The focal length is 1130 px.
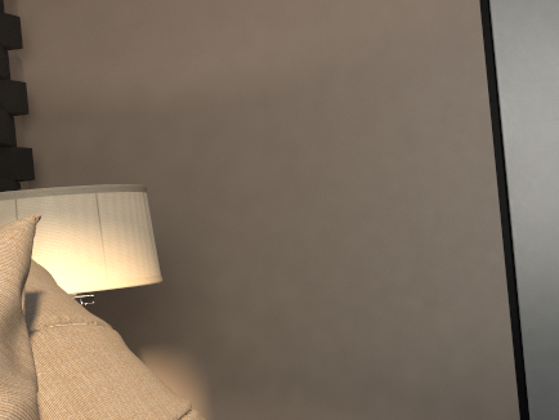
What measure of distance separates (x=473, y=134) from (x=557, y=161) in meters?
0.28

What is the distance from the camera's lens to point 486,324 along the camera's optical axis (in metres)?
3.43

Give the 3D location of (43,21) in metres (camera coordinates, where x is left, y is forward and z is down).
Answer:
(0.74, 3.74, -0.60)

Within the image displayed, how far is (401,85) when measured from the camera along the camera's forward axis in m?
3.49

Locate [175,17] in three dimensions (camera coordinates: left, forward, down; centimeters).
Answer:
(32, 365, -60)

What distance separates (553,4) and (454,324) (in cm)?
104

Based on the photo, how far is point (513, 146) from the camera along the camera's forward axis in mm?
3467

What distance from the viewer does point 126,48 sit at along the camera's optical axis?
3683 millimetres

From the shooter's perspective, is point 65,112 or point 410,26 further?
point 65,112

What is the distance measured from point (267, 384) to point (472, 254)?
758 millimetres

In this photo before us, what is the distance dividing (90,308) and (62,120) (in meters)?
0.60

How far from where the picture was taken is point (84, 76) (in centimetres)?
371

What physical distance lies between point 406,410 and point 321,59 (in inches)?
44.0

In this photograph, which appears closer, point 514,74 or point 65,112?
point 514,74

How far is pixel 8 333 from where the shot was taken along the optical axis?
0.88m

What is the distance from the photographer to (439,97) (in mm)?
3464

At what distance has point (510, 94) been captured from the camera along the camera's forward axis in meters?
3.47

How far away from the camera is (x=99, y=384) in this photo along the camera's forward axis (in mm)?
1120

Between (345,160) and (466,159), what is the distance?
376 mm

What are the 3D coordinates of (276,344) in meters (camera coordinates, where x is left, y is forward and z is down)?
(0.01, 3.58, 0.42)
